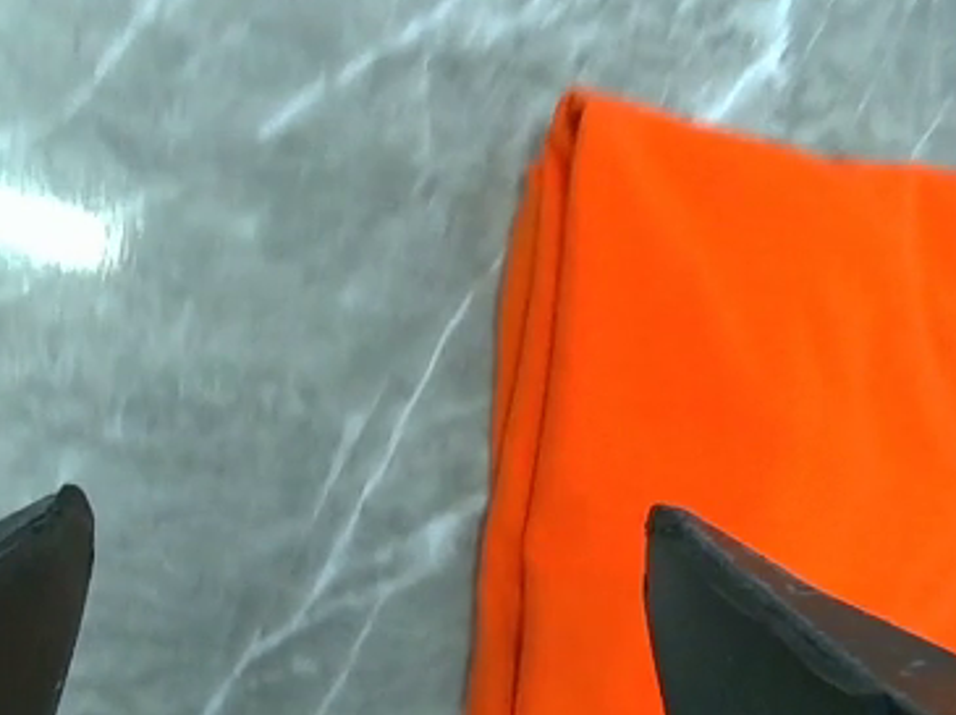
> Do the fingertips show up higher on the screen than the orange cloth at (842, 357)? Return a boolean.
false
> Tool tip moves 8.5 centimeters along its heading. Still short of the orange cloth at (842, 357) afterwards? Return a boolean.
true
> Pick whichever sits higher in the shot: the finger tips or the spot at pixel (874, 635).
the finger tips
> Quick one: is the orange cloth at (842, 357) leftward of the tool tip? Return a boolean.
false
